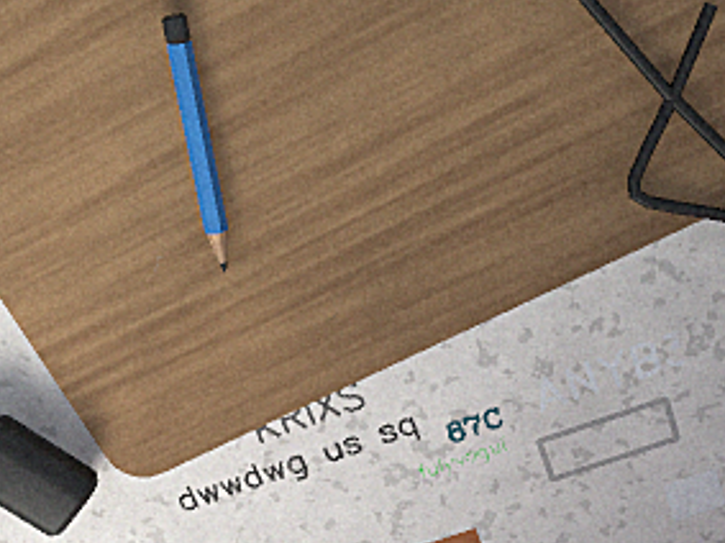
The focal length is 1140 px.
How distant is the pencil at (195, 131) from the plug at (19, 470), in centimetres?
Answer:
Around 14.2 centimetres
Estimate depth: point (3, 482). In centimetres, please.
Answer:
Around 41.5 centimetres
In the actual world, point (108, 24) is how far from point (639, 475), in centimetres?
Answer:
Around 25.7 centimetres
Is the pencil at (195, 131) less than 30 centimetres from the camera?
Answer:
No
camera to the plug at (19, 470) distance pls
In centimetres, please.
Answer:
Around 41.4 centimetres
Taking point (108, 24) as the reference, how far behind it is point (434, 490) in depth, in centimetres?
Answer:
Around 6.1 centimetres
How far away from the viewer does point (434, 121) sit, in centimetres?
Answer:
Around 39.5 centimetres
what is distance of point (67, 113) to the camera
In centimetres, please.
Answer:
Around 39.0 centimetres
